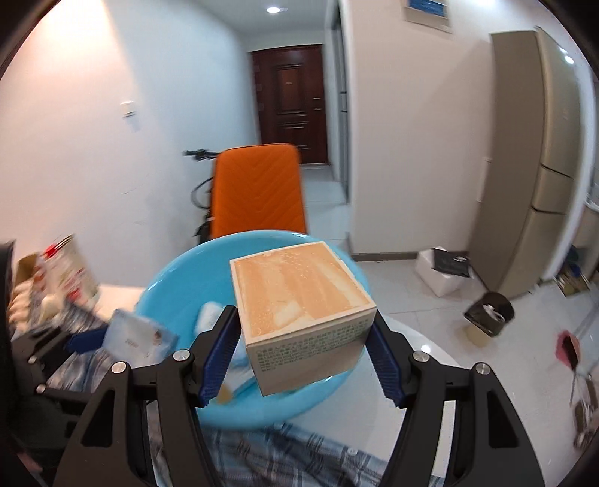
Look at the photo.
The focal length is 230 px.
Operator: the camera and the spot at (306,151) more than 90 in apart? Answer yes or no.
Robot: yes
Operator: Which one is more distant from the lens: the spot at (193,425) or the wipes pack located at (140,337)?
Robot: the wipes pack located at (140,337)
Operator: Please tell me the depth of the spot at (419,314) as seen from the camera. [inches]
Robot: 47 in
Operator: Is it more than 90 in from the camera to the spot at (312,169)? Answer yes or no.
Robot: yes
Operator: Estimate depth: the tan cardboard box located at (300,300). [inches]
Robot: 4 in
Operator: In terms of depth, which comes first from the camera: the spot at (343,139) or the basin located at (165,277)?
Robot: the basin located at (165,277)
Operator: Not the pixel distance, the real one: how far is the wipes pack located at (140,337) from the spot at (451,99) in inches?
Robot: 64 in
